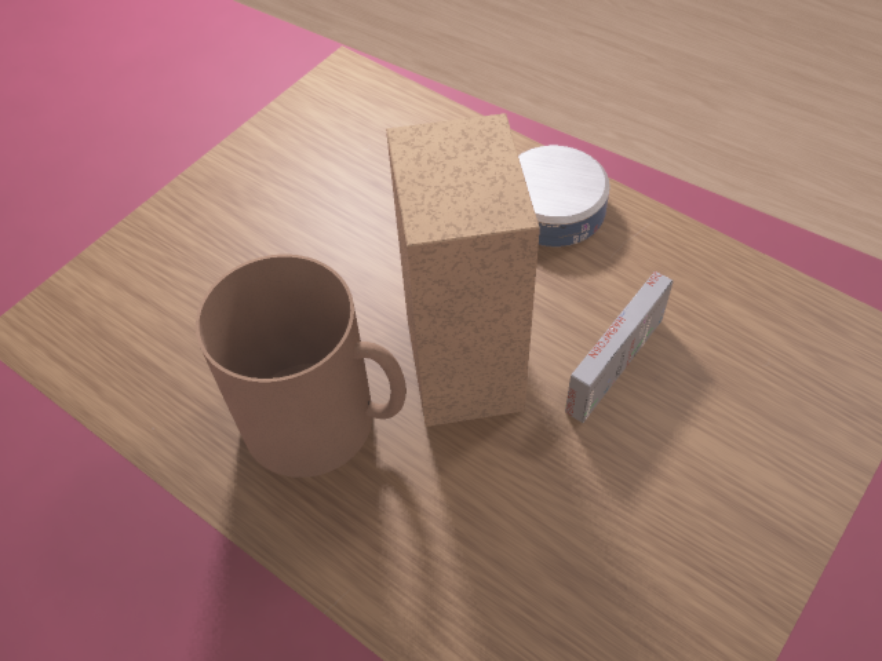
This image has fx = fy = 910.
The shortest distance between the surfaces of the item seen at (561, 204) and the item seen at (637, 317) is 7.8 cm.
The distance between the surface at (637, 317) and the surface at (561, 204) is 12.6 cm.
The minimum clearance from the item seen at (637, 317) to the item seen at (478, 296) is 2.8 cm.
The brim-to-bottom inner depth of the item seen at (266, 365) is 11.9 cm.
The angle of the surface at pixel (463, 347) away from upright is 0°.
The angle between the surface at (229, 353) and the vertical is 0°.
